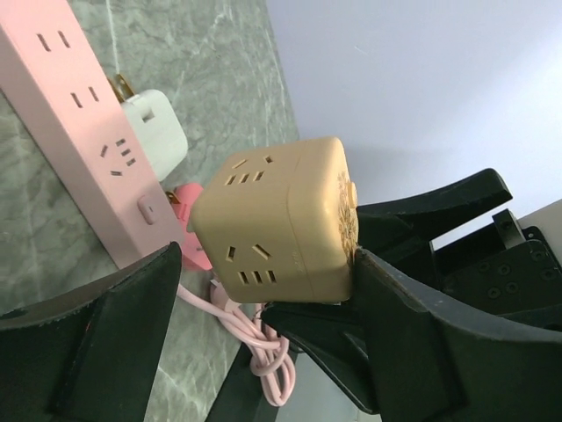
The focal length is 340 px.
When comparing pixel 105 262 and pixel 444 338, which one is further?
pixel 105 262

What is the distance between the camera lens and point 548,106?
22.09 inches

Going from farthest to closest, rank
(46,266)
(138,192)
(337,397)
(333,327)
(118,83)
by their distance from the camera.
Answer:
(337,397) > (118,83) > (138,192) > (46,266) > (333,327)

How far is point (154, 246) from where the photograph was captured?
21.5 centimetres

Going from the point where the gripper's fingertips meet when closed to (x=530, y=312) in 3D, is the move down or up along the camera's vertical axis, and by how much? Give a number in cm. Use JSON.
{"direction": "down", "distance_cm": 2.1}

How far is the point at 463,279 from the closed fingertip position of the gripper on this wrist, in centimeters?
10.3

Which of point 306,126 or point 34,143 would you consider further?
point 306,126

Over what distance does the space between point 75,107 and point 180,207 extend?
0.110 metres

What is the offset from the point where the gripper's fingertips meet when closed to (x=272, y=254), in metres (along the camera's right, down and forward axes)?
(0.003, -0.003, -0.023)

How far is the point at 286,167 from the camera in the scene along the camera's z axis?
0.134 metres

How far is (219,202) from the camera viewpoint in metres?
0.124

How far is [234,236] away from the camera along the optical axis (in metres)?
0.125

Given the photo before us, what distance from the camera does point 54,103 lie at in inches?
6.42

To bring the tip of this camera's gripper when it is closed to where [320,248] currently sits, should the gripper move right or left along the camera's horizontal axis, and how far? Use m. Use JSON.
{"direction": "right", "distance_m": 0.020}

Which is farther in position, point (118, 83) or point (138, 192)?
point (118, 83)

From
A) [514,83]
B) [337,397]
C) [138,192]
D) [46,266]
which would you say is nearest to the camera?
[46,266]

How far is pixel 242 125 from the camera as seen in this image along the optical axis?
1.405 feet

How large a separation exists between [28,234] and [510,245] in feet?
0.800

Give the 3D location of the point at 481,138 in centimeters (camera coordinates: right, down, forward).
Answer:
(36.2, -13.4, 61.2)

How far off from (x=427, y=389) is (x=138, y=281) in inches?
3.31

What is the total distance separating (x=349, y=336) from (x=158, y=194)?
14.9 cm

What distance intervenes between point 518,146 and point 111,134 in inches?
26.03

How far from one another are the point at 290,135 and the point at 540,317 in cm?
52.4

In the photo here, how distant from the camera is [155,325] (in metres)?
0.121

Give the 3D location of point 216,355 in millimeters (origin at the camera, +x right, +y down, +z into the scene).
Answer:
(-57, 129, 310)

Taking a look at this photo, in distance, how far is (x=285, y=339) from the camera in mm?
338

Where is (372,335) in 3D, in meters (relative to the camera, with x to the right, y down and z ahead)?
(0.032, 0.042, 0.117)
